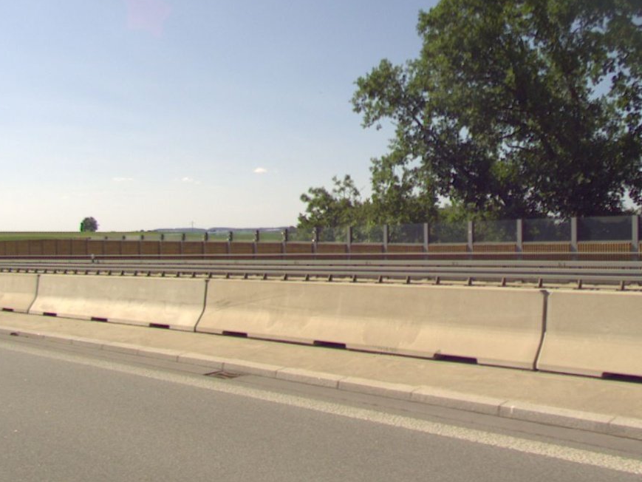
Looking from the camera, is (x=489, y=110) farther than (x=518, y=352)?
Yes

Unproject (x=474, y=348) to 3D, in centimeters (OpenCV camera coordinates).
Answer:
(169, 114, 793)

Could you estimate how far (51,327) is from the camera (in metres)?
13.8

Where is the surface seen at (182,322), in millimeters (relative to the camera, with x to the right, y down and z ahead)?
(-2187, 1262, 11969)

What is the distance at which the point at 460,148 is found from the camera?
30.0m

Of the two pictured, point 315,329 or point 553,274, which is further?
point 553,274

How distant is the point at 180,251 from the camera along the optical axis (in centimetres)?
3847

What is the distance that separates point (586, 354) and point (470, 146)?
78.7ft

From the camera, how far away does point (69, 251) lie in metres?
47.4

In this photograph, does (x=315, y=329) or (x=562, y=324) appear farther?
(x=315, y=329)

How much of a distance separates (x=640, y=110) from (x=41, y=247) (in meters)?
37.8

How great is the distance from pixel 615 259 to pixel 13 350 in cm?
1689

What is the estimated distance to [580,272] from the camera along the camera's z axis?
21.1m

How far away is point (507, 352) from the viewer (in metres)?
7.61

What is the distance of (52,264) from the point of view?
4642 cm

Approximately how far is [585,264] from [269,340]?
14.5m

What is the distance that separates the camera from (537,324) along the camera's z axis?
7.46 meters

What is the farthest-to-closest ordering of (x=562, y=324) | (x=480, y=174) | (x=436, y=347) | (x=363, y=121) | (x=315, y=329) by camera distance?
1. (x=363, y=121)
2. (x=480, y=174)
3. (x=315, y=329)
4. (x=436, y=347)
5. (x=562, y=324)

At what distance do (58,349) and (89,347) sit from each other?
66 centimetres

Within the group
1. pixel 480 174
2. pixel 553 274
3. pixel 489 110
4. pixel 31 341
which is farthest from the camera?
pixel 480 174

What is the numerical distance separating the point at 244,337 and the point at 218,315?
57 centimetres

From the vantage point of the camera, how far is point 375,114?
3306cm

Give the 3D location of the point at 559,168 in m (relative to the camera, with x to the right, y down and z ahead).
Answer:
(9.65, -2.86, 29.00)
